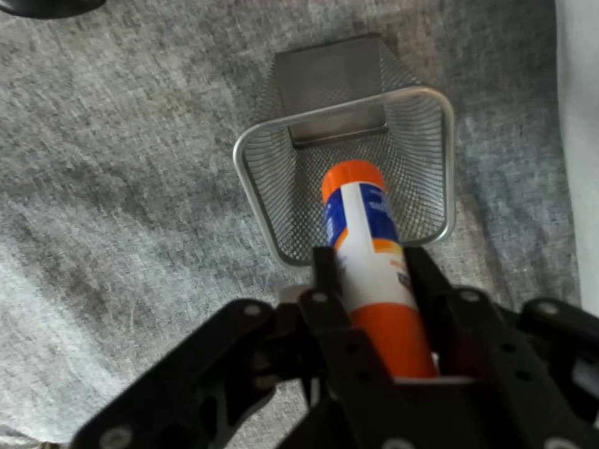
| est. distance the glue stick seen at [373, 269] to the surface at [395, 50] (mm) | 179 |
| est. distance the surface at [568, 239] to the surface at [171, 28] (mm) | 304 |
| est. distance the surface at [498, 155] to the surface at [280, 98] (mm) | 172 |
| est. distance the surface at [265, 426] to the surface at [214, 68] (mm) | 325 |
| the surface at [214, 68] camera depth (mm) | 282 |
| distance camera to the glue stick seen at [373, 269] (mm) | 147 |
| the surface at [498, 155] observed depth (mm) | 313 |
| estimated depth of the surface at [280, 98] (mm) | 218 |
